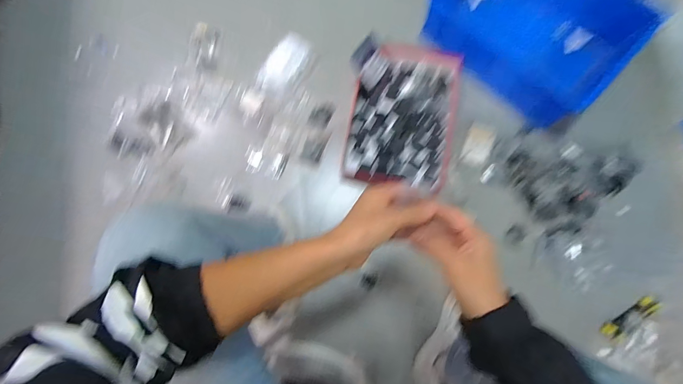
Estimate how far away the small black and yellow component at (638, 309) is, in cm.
66.4
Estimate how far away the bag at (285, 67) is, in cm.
80.3
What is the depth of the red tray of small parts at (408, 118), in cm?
75.7
